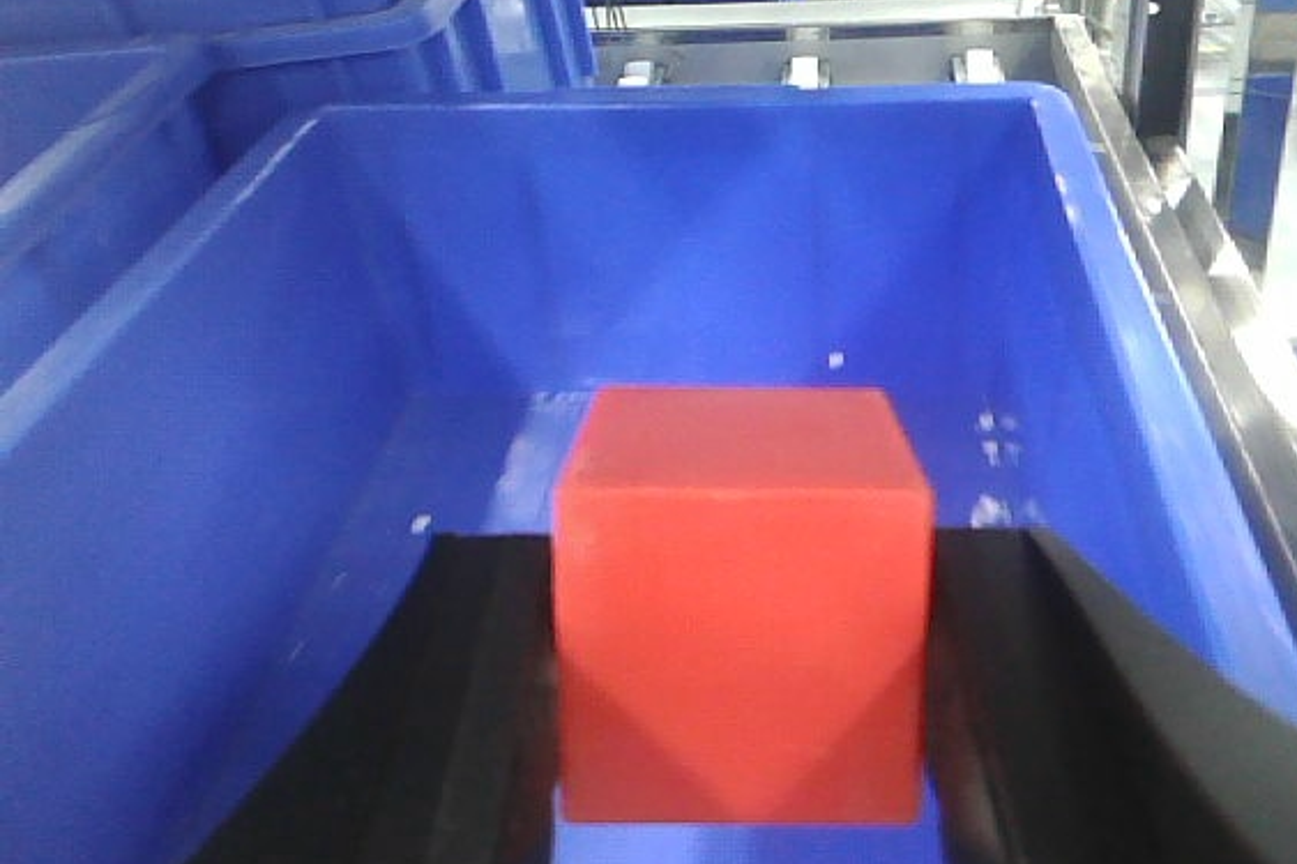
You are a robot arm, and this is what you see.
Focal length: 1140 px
1. Grasp planning: width of the red block? Round it. Say it as you would aloud.
three centimetres
2. Let me know the depth of the red block. Round it. Say it as you would aloud.
ten centimetres
